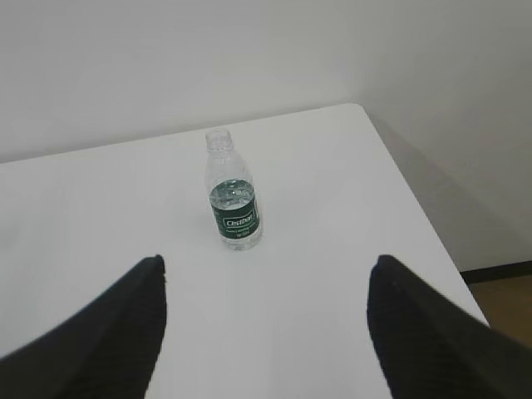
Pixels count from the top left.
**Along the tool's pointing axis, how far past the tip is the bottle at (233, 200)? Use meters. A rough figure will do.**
Around 0.34 m

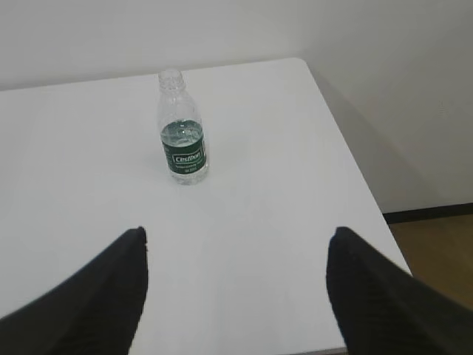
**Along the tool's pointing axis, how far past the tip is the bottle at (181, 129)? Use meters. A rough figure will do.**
Around 0.34 m

